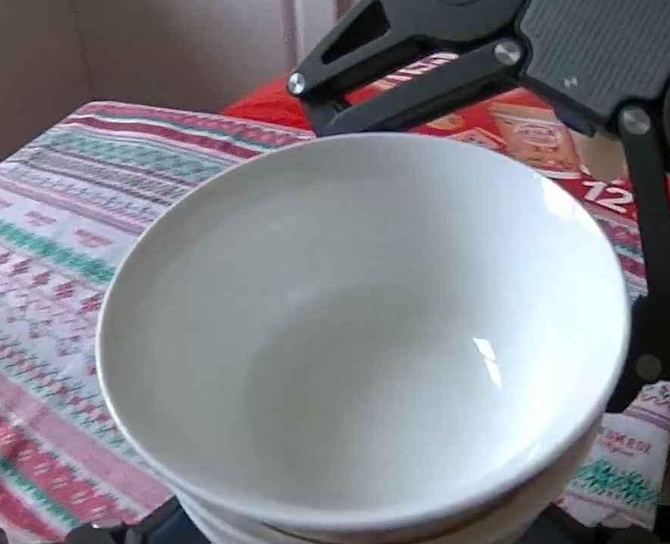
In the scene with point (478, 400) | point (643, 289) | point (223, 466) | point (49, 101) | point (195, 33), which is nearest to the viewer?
point (223, 466)

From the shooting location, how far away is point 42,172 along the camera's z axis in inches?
18.26

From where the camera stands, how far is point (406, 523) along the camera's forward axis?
76mm

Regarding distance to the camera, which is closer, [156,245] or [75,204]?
[156,245]

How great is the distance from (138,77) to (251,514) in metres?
1.198

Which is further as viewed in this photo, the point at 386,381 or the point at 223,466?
the point at 386,381

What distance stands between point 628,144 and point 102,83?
126.9 centimetres

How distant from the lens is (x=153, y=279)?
0.430 feet

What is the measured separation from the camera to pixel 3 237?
1.297 feet

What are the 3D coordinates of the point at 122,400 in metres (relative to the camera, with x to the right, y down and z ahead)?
(-0.040, 0.023, 0.099)

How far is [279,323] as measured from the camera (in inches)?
5.96

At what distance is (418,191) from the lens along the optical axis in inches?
5.97

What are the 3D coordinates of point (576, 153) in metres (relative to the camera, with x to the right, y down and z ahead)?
(0.214, -0.113, 0.471)

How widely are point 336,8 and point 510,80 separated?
0.772 m

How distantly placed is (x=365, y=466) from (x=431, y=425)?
0.020 m

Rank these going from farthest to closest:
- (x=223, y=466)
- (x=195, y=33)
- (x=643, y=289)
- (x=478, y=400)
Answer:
(x=195, y=33)
(x=643, y=289)
(x=478, y=400)
(x=223, y=466)

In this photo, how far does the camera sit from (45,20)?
0.992 meters

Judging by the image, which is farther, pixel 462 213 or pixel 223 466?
pixel 462 213

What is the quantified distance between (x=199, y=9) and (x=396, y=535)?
1.033 meters

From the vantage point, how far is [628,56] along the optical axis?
0.407ft

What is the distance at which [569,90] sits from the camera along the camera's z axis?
0.133m

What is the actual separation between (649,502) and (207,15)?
99.3 centimetres

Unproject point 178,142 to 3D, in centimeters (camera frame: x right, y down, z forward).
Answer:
(-13.6, -11.5, 47.3)
